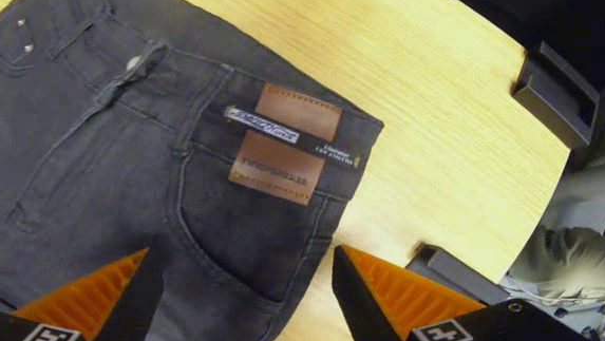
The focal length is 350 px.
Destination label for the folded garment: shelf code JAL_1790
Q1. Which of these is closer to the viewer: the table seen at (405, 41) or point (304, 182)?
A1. point (304, 182)

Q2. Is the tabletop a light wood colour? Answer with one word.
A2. Yes

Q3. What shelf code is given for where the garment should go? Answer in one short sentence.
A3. The garment should go to shelf code JAL_1790.

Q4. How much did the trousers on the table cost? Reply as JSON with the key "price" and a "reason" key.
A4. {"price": null, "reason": "The photo doesn't show what they cost, so I can't tell."}

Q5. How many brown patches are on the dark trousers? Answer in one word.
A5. One

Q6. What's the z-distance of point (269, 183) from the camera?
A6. 181 millimeters

